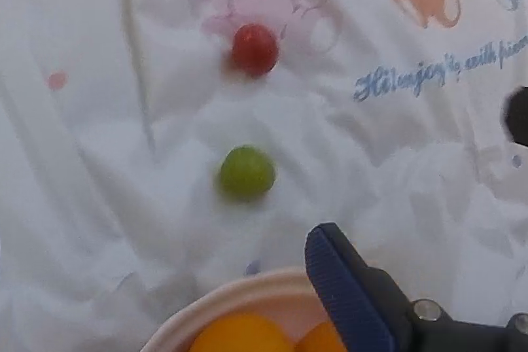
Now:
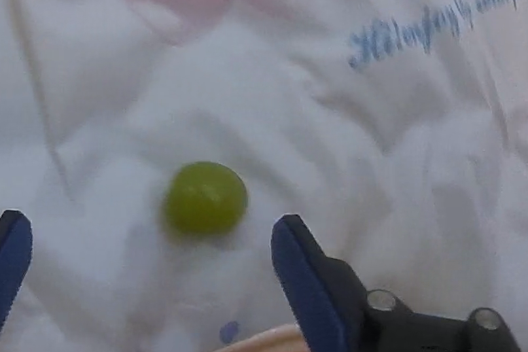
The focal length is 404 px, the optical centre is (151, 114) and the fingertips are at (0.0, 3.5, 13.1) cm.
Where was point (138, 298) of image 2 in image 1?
[193, 236]
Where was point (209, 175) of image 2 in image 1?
[250, 157]
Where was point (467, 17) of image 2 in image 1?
[455, 73]
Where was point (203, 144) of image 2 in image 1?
[248, 137]
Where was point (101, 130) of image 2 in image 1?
[180, 118]
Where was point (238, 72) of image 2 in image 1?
[276, 92]
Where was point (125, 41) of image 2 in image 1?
[202, 59]
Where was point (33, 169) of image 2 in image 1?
[131, 138]
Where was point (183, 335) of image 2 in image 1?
[221, 266]
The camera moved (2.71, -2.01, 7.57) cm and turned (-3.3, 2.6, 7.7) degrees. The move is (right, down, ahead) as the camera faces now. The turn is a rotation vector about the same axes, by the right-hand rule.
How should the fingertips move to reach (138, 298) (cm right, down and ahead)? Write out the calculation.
Match in image 1: (193, 236)
Lens distortion: too large to triangulate
Depth by eye ≈ 14.7 cm
Right of the camera ≈ -0.5 cm
Down from the camera ≈ 7.2 cm
Offset = (right, down, depth) - fingertips = (-0.5, 7.2, 14.7) - (0.0, 3.5, 13.1) = (-0.5, 3.7, 1.6) cm
Between the fingers? no
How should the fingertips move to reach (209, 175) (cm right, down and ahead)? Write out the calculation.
Match in image 1: (250, 157)
Lens distortion: small
Without the rotation = (250, 157) rotated by (3.3, -2.6, -7.7) degrees = (234, 121)
Shift in y = 121 - 175 = -54 px
Pixels from centre = 121 - 114 = 7 px
Depth = (focal length × move down - pixels from centre × move ahead) / shift = (404 × (-2.01) - 7 × 7.57) / (-54) = (-812.04 - 52.99) / (-54) = -865.03 / (-54) = 16.0 cm
Right of the camera = (x - centre x) × depth / focal length = (209 - 151) × 16.0 / 404 = 2.3 cm
Down from the camera = (y - centre y) × depth / focal length = (175 - 114) × 16.0 / 404 = 2.4 cm
Offset = (right, down, depth) - fingertips = (2.3, 2.4, 16.0) - (0.0, 3.5, 13.1) = (2.3, -1.1, 2.9) cm
Between the fingers? no
